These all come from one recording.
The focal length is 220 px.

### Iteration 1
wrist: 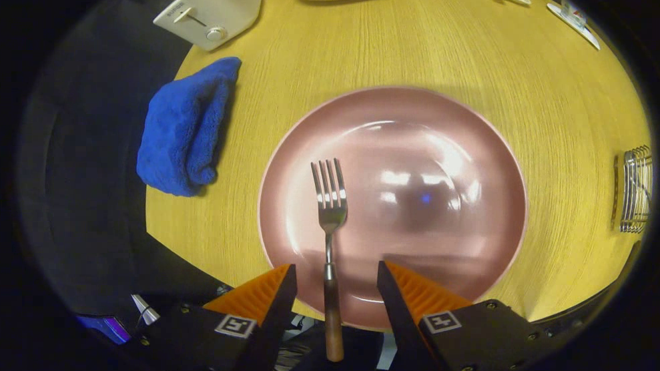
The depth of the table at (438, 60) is 15.1 centimeters.

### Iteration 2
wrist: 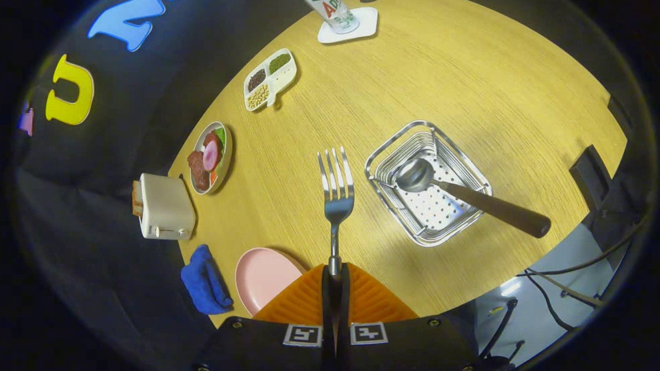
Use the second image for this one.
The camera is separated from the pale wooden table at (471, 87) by 21.9 centimeters.

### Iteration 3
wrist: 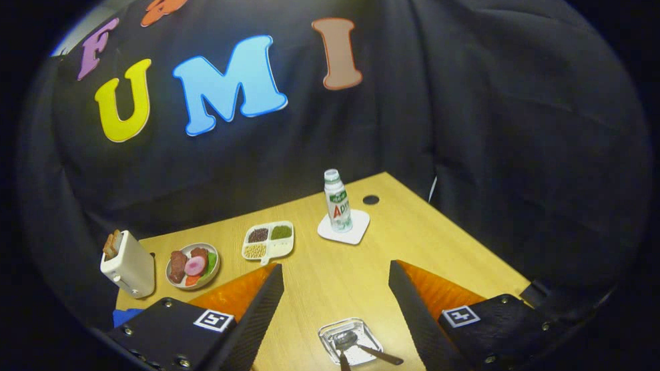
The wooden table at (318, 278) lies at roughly 47.4 centimeters from the camera.
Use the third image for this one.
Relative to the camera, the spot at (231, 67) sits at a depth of 56.3 centimeters.
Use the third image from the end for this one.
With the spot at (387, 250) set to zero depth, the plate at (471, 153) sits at -2.6 centimeters.
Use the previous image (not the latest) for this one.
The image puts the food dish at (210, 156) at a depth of 48.5 centimeters.
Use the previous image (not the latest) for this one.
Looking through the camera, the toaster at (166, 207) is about 45.5 centimeters away.
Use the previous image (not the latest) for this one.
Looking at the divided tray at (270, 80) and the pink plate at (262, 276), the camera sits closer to the pink plate.
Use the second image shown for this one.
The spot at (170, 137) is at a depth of 65.7 centimeters.
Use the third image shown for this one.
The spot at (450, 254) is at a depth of 45.7 centimeters.
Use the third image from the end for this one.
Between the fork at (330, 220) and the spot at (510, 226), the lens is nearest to the spot at (510, 226).
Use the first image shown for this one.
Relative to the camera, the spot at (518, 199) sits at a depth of 10.2 centimeters.
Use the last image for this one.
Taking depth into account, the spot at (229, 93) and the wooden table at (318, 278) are 68.2 centimeters apart.
